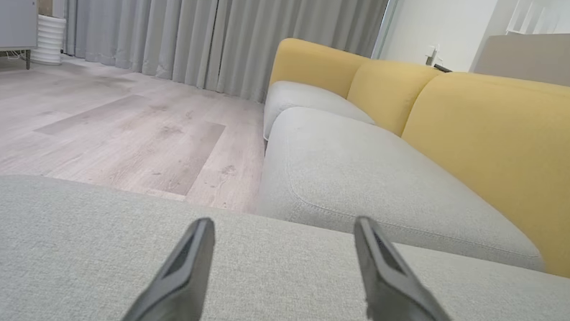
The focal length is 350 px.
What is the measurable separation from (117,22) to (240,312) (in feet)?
12.62

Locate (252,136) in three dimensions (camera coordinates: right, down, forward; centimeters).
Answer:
(-21.0, -15.2, 230.2)

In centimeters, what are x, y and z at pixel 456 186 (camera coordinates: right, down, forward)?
(44.8, 6.7, 91.2)

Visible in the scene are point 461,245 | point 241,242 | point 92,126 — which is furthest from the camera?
point 92,126

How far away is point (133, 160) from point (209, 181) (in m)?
0.33

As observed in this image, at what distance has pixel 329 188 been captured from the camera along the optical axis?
67.1 cm

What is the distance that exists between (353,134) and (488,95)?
44.7 cm

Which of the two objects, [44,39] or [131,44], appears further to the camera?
[131,44]

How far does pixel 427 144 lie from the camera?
1.42m

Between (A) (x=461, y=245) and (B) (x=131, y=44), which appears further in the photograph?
(B) (x=131, y=44)

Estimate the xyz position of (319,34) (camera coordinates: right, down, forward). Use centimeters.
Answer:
(33.7, -122.0, 358.5)

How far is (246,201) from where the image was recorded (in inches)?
53.07

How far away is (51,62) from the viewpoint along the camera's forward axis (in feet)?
9.32

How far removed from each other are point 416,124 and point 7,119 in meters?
1.80

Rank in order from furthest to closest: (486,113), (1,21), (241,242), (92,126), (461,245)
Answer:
(1,21) → (92,126) → (486,113) → (461,245) → (241,242)

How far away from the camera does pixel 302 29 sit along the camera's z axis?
356.4cm

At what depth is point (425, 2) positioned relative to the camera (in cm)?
264.3

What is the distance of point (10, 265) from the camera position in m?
0.25

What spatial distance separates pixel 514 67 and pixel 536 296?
1.43 meters

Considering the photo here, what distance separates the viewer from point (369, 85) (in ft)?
7.77

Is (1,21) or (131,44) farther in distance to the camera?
(131,44)

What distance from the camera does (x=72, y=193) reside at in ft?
1.27

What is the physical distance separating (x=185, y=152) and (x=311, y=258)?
1.44m
